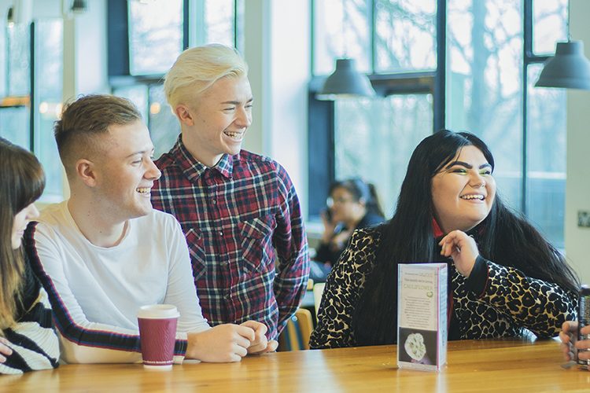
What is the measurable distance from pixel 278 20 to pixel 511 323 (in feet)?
19.0

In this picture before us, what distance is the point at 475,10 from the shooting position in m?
6.87

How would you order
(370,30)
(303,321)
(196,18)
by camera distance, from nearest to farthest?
(303,321), (370,30), (196,18)

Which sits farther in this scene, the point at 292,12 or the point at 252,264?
the point at 292,12

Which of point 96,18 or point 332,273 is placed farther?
point 96,18

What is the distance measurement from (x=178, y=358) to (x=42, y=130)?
10.7 meters

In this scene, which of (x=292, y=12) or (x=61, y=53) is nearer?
(x=292, y=12)

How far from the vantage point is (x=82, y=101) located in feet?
7.85

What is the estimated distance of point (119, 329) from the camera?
218cm

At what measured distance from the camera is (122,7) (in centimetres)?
1086

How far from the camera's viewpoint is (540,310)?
8.30 ft

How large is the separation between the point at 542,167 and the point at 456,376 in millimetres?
4722

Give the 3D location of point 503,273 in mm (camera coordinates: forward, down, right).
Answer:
(2512, 215, 583)

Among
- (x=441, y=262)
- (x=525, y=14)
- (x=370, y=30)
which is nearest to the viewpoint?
(x=441, y=262)

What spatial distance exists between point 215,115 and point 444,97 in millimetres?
4404

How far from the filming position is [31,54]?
40.0 feet

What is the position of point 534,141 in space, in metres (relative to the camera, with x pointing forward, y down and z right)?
(6.59, -0.40, 1.76)

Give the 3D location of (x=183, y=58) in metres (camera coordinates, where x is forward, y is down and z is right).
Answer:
(2.93, -0.45, -0.36)

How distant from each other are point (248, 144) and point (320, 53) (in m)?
1.08

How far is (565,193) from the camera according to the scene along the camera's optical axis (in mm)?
6094

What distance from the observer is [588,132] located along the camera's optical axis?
19.0ft

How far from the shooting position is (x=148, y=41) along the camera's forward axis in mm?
10258

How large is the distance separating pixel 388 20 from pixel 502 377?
5.87 m
